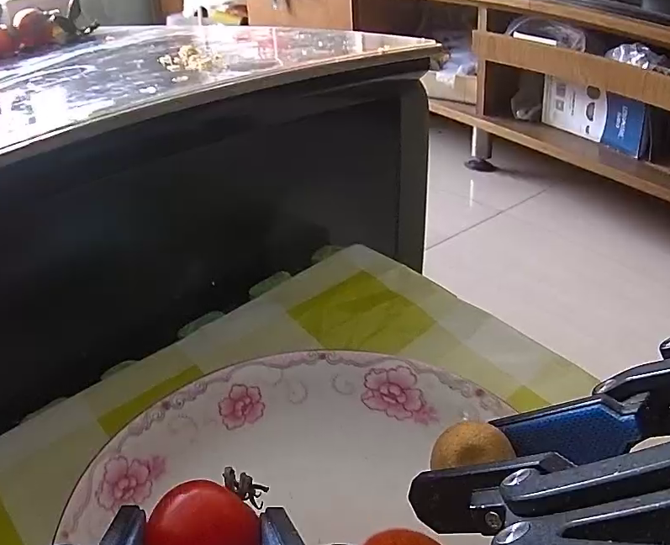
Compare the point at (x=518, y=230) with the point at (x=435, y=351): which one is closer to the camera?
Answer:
The point at (x=435, y=351).
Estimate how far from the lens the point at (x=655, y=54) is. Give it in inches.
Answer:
38.9 in.
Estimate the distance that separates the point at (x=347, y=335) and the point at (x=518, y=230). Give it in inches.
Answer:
34.9 in.
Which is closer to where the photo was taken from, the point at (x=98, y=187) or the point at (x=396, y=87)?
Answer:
The point at (x=98, y=187).
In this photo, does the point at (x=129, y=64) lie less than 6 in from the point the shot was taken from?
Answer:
Nope.
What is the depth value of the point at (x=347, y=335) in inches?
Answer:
12.5 in.
